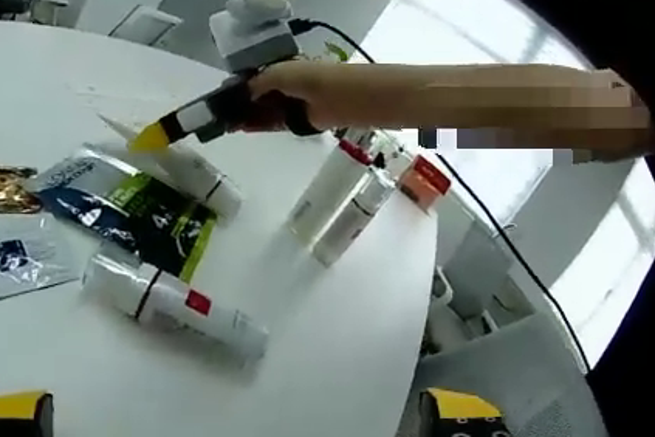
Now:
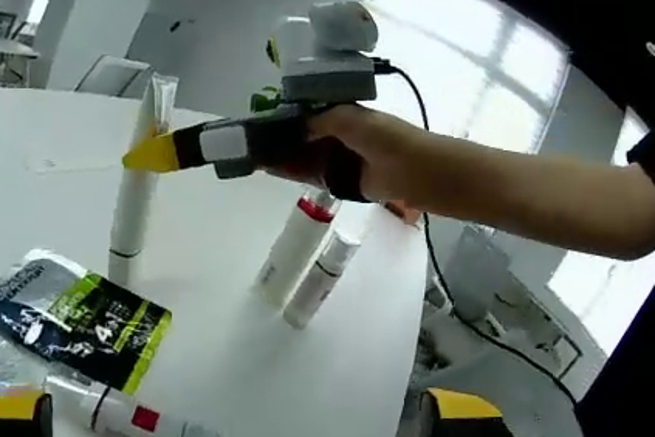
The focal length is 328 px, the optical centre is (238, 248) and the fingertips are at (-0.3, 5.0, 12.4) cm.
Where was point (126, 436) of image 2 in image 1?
[175, 320]
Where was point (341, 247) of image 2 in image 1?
[378, 188]
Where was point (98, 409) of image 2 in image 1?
[148, 293]
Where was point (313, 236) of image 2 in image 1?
[350, 176]
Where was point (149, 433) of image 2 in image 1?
[202, 316]
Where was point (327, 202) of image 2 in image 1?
[364, 145]
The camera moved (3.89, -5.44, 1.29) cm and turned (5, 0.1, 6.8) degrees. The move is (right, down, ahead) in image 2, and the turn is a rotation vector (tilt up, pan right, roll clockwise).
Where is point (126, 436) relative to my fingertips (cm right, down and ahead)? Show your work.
Match in image 1: (175, 320)
Lens distortion: too large to triangulate
Depth ≈ 17.3 cm
Right of the camera ≈ -7.0 cm
Down from the camera ≈ 11.8 cm
Offset = (right, down, depth) − fingertips = (-7.0, 11.8, 17.3) − (-0.3, 5.0, 12.4) = (-6.7, 6.8, 4.9) cm
Between the fingers? no
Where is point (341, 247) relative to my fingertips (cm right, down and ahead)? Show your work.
Match in image 1: (378, 188)
Lens distortion: too large to triangulate
Depth ≈ 33.0 cm
Right of the camera ≈ 10.8 cm
Down from the camera ≈ -0.1 cm
Offset = (right, down, depth) − fingertips = (10.8, -0.1, 33.0) − (-0.3, 5.0, 12.4) = (11.1, -5.1, 20.6) cm
Between the fingers? no
